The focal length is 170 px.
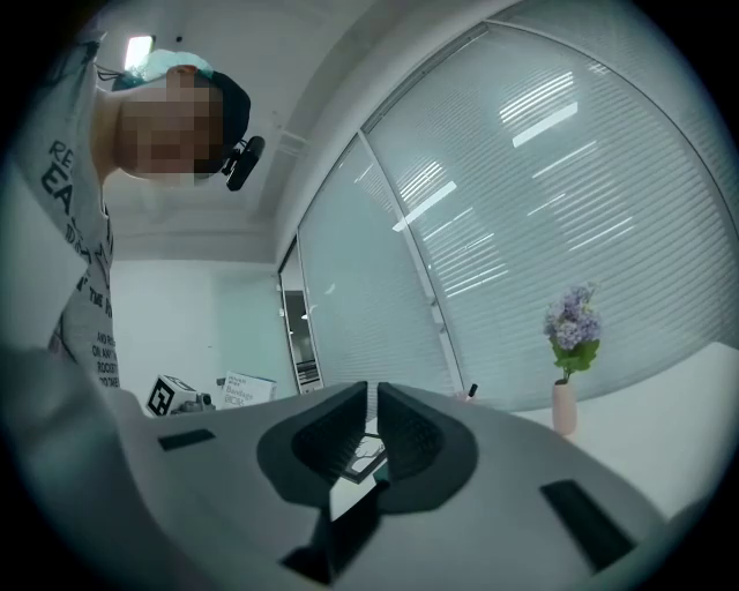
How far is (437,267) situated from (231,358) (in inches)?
84.23

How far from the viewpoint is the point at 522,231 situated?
0.384m

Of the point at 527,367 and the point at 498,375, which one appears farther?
the point at 498,375

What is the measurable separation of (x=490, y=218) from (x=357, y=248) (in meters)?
0.659

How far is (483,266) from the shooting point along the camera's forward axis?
478mm

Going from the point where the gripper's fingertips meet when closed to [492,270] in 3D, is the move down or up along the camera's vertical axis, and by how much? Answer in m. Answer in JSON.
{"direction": "up", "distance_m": 0.125}

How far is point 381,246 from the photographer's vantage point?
80.5cm

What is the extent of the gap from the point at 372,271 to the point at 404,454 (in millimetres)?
805

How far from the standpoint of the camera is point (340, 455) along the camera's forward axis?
2.86 inches

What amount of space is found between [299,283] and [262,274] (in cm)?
57.8

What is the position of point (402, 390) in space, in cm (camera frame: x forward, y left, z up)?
(9.4, -1.8, -5.7)

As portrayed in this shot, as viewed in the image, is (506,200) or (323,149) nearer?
(506,200)

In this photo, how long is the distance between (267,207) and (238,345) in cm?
207.1

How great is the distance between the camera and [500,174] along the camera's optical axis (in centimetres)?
40.5

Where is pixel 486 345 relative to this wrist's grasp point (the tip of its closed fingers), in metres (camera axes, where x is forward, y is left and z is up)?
(0.363, -0.363, -0.105)

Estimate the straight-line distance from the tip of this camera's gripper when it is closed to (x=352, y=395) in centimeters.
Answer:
1.7

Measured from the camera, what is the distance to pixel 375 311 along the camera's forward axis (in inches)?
32.84

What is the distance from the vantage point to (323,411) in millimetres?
68

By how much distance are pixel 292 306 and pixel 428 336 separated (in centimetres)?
227.5

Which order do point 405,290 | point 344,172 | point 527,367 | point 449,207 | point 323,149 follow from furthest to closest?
1. point 323,149
2. point 344,172
3. point 405,290
4. point 449,207
5. point 527,367

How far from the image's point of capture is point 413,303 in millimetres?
675

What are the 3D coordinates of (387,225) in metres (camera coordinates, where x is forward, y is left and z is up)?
(0.774, -0.073, 0.321)

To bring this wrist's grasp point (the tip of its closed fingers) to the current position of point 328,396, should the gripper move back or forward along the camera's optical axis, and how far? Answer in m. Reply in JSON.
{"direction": "back", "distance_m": 0.022}

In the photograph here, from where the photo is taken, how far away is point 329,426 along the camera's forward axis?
0.224 ft

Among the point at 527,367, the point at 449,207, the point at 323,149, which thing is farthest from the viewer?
the point at 323,149

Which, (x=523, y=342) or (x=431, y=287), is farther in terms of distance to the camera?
(x=431, y=287)

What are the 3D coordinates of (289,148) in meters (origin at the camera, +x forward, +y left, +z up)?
(1.586, 0.978, 1.739)
